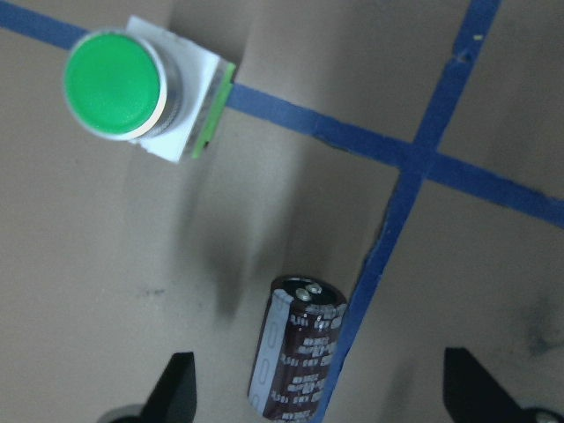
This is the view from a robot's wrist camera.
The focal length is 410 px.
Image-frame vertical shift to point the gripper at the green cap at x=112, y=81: Up.
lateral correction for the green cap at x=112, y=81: Left.
